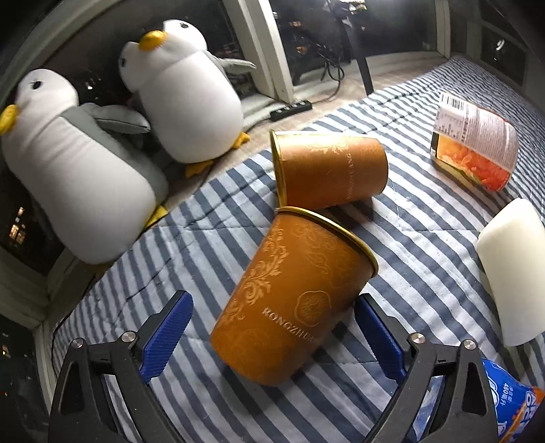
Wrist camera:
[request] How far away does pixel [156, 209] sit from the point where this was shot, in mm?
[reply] Around 250 mm.
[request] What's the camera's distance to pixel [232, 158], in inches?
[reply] Around 10.7 in.
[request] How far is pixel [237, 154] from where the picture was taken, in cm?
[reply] Around 27.4 cm.
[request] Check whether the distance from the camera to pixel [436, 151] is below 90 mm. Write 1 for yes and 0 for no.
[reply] 0
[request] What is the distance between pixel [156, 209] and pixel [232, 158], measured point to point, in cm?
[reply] Around 12.6 cm.
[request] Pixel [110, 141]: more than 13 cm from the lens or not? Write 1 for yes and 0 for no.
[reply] 1
